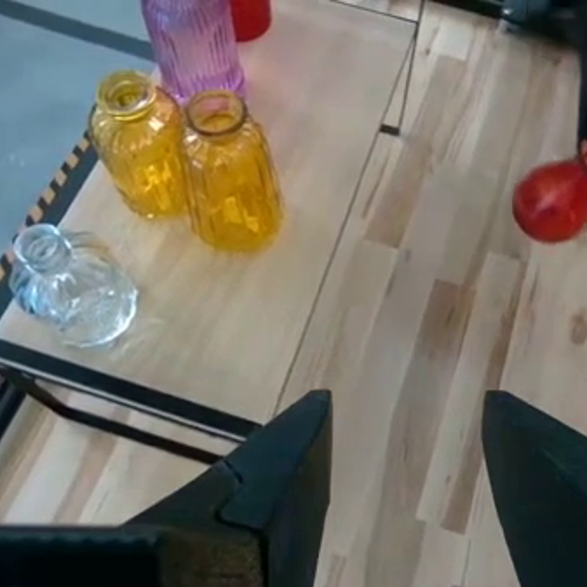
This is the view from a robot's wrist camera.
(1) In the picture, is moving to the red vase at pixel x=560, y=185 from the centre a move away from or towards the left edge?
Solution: Away from.
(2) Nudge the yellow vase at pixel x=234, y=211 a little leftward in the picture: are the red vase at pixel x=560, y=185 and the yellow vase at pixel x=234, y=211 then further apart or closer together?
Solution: Further apart.
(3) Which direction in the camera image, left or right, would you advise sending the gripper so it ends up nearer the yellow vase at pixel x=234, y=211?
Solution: Left.
